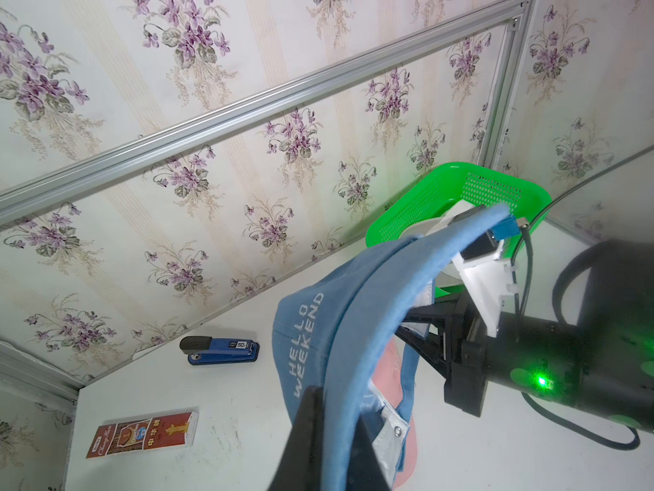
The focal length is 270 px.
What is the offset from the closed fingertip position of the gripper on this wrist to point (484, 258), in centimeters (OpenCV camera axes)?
(11.7, -4.0, 11.0)

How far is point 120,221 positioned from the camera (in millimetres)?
504

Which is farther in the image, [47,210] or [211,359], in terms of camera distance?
[211,359]

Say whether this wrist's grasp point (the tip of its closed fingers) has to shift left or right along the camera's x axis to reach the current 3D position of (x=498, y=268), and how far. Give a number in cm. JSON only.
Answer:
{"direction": "right", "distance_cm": 13.6}

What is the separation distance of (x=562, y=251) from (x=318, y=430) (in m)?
0.75

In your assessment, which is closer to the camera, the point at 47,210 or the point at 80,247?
the point at 47,210

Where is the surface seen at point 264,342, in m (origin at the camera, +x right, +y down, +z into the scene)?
(-0.135, 0.195, 0.598)

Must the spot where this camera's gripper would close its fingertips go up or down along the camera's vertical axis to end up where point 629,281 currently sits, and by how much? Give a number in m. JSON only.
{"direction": "up", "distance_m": 0.030}

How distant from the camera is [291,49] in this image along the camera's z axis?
0.47 metres

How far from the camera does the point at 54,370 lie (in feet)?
1.93

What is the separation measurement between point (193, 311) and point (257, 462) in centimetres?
35.1

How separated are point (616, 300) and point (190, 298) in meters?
0.70

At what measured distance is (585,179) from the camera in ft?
2.12

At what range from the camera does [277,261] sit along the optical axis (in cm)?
70.6

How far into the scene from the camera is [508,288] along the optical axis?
23.1 cm

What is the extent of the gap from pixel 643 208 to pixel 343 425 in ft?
2.78

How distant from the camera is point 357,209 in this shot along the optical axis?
733 millimetres

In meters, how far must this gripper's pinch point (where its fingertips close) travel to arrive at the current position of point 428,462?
0.44

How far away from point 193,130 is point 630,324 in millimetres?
507

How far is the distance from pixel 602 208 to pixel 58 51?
3.440 ft

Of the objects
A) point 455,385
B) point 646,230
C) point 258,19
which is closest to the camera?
point 455,385

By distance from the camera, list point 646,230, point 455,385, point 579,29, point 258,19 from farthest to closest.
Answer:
point 646,230
point 579,29
point 258,19
point 455,385

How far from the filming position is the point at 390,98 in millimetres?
607

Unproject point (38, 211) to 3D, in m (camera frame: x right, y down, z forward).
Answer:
(-0.457, -0.050, 0.442)

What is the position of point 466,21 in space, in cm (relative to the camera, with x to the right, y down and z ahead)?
(28.4, -42.5, 54.9)

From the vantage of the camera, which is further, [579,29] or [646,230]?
[646,230]

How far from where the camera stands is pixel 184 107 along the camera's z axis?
45.0cm
